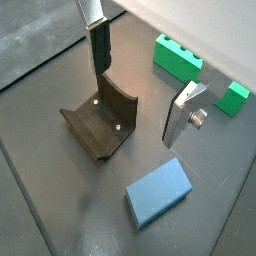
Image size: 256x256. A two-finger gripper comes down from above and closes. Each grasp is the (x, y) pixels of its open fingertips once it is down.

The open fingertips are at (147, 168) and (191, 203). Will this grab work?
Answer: Yes

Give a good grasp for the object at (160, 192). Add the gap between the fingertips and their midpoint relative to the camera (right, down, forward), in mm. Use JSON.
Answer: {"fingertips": [[147, 171], [168, 220]], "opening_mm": 71, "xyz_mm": [56, 88, 275]}

